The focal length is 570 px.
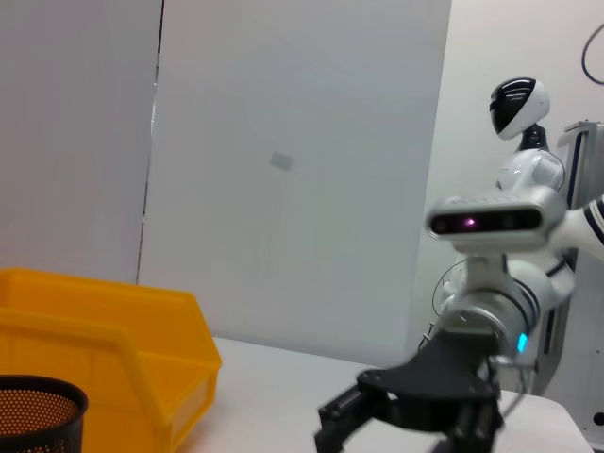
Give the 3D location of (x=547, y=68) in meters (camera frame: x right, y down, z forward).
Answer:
(1.054, -0.674, 2.430)

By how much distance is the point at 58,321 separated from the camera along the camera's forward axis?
1.336 ft

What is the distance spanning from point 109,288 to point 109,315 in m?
0.025

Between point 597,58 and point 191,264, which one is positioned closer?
point 191,264

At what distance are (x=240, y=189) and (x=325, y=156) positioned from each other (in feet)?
0.435

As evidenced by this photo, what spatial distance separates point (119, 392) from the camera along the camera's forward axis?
0.408 meters

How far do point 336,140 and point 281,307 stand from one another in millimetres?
254

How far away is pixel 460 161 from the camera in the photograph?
2.523 m

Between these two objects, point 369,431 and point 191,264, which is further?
point 191,264

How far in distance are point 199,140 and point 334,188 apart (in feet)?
0.690

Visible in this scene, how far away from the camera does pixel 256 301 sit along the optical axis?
0.844m

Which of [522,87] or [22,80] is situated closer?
[22,80]

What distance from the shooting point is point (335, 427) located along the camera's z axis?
35.8cm

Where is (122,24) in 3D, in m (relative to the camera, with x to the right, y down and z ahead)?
(-0.223, -0.264, 0.744)

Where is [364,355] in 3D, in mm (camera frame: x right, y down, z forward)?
(99, 181, 824)

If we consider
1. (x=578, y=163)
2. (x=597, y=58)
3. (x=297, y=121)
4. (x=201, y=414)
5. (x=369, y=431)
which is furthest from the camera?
(x=597, y=58)

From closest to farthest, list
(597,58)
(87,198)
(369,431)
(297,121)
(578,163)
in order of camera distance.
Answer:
(369,431) < (87,198) < (297,121) < (578,163) < (597,58)

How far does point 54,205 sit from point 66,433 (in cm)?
42.4

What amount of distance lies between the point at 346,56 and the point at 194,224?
325 mm

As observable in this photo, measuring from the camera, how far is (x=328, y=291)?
827 mm

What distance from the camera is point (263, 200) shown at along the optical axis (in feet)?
2.734

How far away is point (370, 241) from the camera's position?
815 millimetres

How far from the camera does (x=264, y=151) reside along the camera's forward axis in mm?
829
